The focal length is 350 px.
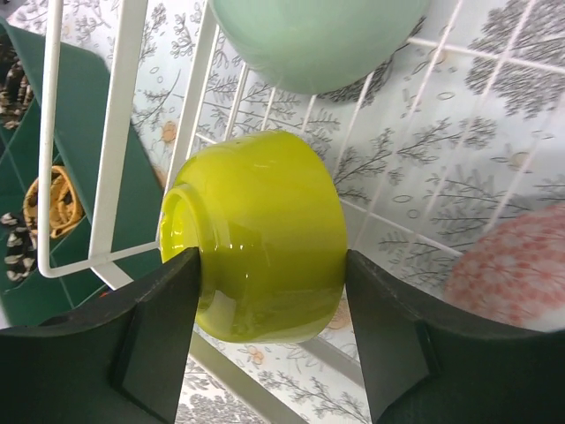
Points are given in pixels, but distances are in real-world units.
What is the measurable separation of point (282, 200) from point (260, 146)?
0.031 m

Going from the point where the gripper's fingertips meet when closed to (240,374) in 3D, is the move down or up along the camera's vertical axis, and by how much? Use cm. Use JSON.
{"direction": "down", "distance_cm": 6.2}

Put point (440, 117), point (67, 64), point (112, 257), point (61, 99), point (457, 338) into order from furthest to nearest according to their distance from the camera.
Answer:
point (67, 64) → point (61, 99) → point (112, 257) → point (440, 117) → point (457, 338)

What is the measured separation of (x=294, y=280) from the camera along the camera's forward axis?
135mm

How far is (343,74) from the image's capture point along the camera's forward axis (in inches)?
6.53

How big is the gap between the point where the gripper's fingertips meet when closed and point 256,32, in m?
0.099

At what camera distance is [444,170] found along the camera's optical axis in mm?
200

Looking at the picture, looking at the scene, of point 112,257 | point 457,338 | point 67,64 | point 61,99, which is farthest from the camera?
point 67,64

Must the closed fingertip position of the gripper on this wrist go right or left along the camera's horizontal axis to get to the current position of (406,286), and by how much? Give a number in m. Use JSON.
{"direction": "right", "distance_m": 0.039}

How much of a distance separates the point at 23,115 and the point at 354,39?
1.069 ft

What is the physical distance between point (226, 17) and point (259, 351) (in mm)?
251

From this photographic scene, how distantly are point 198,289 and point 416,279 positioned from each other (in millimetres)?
143

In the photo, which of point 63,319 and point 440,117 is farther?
point 440,117

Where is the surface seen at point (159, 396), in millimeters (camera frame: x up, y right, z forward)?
(-51, -33, 98)

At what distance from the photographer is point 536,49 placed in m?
0.169

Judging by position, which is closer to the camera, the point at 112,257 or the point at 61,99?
the point at 112,257

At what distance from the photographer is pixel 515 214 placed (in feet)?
0.605

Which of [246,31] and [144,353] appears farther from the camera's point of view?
[246,31]

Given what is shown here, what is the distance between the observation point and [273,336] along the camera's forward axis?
146mm

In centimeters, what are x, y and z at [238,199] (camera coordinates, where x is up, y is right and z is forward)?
(0.6, -1.4, 13.4)

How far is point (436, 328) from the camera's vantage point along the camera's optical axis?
6.7cm

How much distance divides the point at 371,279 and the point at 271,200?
4.8 centimetres

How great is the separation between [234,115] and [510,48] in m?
0.159

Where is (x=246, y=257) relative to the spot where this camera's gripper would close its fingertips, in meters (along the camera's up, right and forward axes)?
(0.002, -0.009, -0.019)

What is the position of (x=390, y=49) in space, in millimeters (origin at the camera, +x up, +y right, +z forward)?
(77, 53, 159)

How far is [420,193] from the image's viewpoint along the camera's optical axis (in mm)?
208

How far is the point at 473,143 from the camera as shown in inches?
7.46
